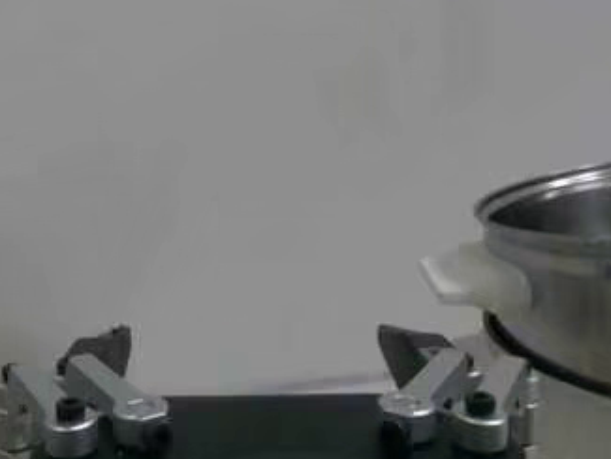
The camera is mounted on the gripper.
From the viewpoint of this photo, the surface at (422,46) is 64.1cm away.
From the lens, the surface at (211,74) is about 64.8cm away.
Going straight from the surface at (277,380) to the surface at (190,311) covers 12.4cm.
In camera coordinates, the surface at (262,12) has a depth of 63.7cm.
Between the surface at (262,12) and the surface at (408,6), the distance is 15.0cm.
From where the picture was taken, the surface at (277,380) is about 70.7cm away.
The z-distance from the camera to the surface at (190,311) is 69.6cm.
Measured from the camera, the surface at (442,309) is 69.1cm away.
